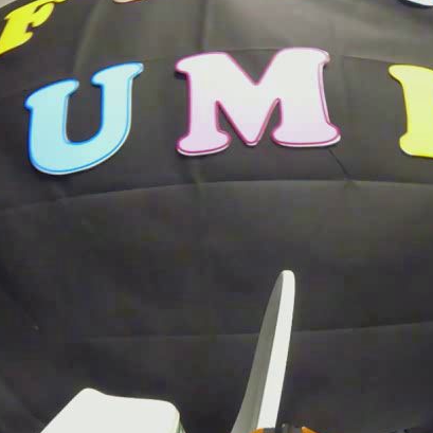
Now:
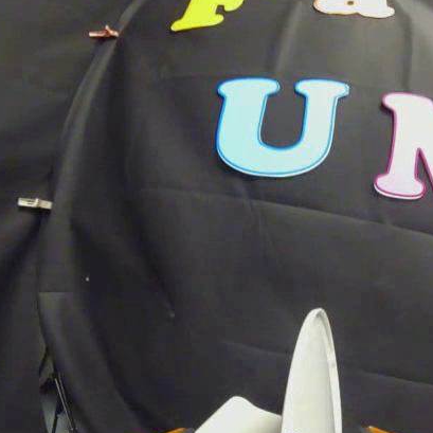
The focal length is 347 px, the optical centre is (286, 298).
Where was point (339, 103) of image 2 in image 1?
[134, 82]
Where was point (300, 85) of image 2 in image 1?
[96, 76]
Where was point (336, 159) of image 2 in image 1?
[138, 135]
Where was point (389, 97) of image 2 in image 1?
[182, 62]
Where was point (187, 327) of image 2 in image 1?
[54, 335]
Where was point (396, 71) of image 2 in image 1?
[190, 36]
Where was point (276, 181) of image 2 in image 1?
[87, 173]
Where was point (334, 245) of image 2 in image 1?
[152, 218]
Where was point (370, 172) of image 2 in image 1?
[172, 137]
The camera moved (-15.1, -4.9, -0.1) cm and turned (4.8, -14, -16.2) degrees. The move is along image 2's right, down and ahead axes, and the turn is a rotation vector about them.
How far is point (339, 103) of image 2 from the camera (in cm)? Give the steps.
Match in image 1: (134, 82)
Lens distortion: too large to triangulate
Depth ≈ 66.8 cm
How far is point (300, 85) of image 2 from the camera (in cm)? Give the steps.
Match in image 1: (96, 76)
Lens distortion: too large to triangulate
Depth ≈ 67.6 cm
